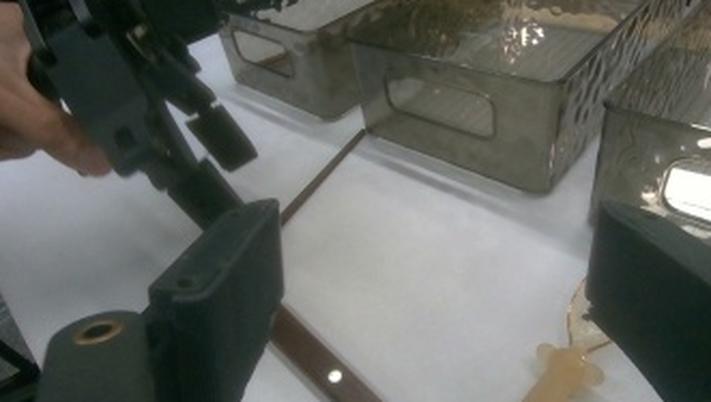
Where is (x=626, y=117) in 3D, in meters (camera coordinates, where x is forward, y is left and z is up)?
(0.198, -0.121, 0.037)

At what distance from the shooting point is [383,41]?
36.7 centimetres

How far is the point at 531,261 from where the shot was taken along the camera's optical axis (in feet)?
0.799

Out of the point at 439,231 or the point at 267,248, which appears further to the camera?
the point at 439,231

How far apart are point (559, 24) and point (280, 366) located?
1.395 ft

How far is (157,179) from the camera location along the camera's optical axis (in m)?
0.205

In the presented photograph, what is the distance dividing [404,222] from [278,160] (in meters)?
0.124

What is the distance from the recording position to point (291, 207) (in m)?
0.309

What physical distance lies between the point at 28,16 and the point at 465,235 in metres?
0.223

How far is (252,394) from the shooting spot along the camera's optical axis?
0.216 meters

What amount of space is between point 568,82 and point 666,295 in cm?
18.2

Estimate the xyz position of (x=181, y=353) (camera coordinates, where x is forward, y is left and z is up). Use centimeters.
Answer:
(6.6, 2.4, -2.1)

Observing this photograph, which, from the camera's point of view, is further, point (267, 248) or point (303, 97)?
point (303, 97)

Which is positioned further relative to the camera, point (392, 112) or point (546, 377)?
point (392, 112)

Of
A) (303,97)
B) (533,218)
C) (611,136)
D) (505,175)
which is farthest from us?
(303,97)

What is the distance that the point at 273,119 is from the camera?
40.6cm

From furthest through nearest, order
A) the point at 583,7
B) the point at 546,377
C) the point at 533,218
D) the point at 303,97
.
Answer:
the point at 583,7 → the point at 303,97 → the point at 533,218 → the point at 546,377

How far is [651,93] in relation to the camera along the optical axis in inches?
9.88

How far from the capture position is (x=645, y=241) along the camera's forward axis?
0.262 ft

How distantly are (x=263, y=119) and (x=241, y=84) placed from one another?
0.080 m

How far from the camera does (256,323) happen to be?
3.25 inches

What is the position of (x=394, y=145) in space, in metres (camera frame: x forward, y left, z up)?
(0.347, -0.029, 0.042)

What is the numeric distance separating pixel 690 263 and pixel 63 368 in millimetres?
90
